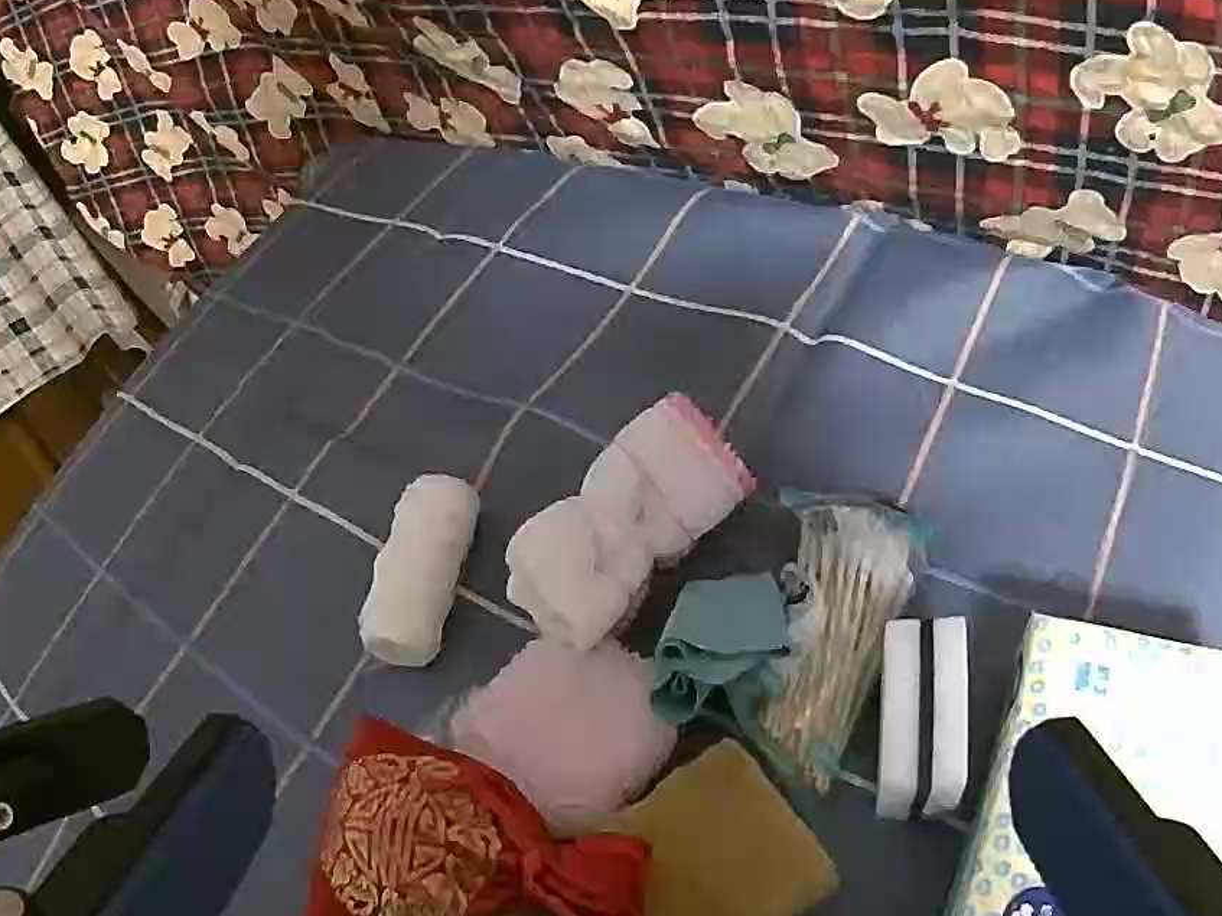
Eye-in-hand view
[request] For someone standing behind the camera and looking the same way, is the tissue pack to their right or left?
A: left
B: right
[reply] B
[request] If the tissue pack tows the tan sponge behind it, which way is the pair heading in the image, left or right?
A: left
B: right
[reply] B
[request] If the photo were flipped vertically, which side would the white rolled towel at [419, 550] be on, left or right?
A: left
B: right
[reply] A
